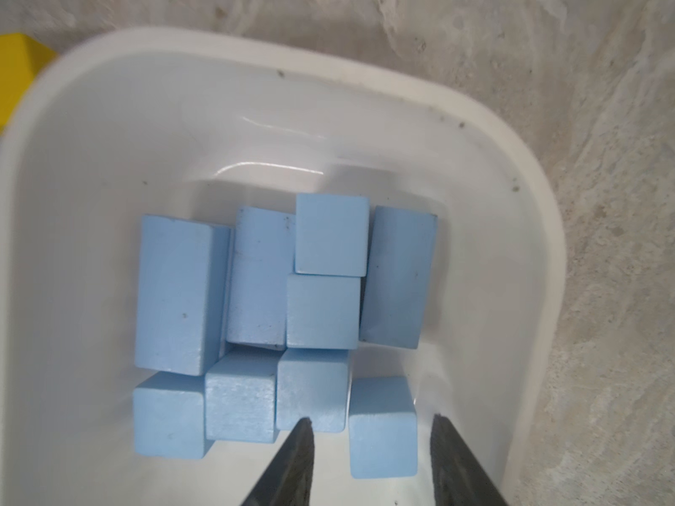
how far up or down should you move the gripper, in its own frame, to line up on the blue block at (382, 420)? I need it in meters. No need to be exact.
0.02 down

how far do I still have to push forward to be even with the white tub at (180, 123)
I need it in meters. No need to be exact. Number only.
0.06

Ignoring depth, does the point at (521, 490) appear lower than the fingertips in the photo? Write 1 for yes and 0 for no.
1

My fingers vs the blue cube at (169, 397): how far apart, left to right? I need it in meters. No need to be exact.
0.09 to the left

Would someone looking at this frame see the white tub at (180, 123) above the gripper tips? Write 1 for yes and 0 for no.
1

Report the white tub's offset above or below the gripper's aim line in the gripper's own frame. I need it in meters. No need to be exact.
0.09 up

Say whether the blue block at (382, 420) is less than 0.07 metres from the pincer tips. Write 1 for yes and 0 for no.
1

